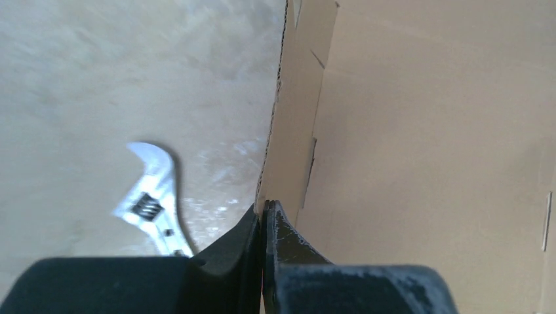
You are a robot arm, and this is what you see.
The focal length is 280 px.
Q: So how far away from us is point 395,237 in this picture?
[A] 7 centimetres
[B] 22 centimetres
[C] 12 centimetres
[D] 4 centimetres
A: [B]
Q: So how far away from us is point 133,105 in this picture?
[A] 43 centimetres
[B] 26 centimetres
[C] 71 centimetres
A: [B]
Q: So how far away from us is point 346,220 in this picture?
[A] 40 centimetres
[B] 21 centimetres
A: [B]
